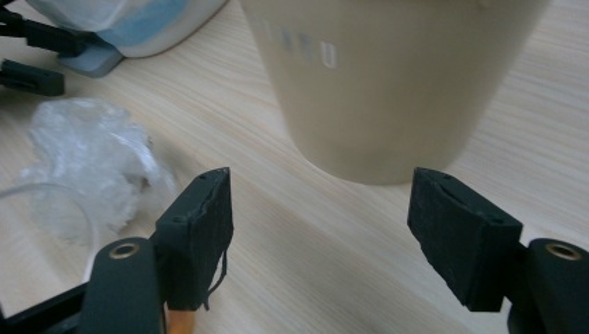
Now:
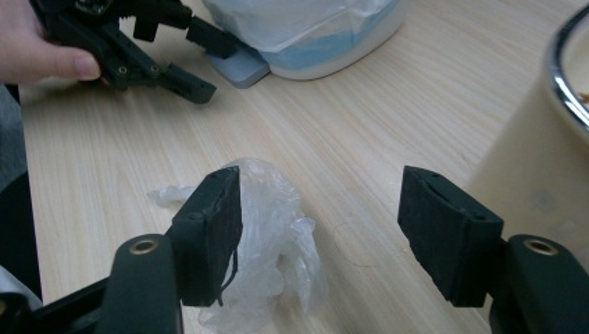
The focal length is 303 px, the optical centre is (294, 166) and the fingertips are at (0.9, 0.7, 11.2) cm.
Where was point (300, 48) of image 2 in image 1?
[130, 19]
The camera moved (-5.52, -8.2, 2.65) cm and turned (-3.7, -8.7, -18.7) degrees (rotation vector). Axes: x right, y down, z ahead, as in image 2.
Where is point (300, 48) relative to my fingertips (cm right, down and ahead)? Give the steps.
Match in image 1: (130, 19)
Lens distortion: small
Corrected for the turn = (130, 19) rotated by (3.7, 8.7, 18.7) degrees = (236, -34)
Disparity in y = -34 - 48 = -82 px
Pixels from centre = -34 - 166 = -200 px
Depth = (focal length · move down - pixels from centre · move ahead) / disparity = (303 · (-8.2) - (-200) · 2.65) / (-82) = (-2484.6 - (-530)) / (-82) = -1954.6 / (-82) = 23.8 cm
Right of the camera = (x - centre x) · depth / focal length = (300 - 294) · 23.8 / 303 = 0.5 cm
Down from the camera = (y - centre y) · depth / focal length = (48 - 166) · 23.8 / 303 = -9.3 cm
Offset = (right, down, depth) - fingertips = (0.5, -9.3, 23.8) - (0.9, 0.7, 11.2) = (-0.4, -10.0, 12.6) cm
Between the fingers? no
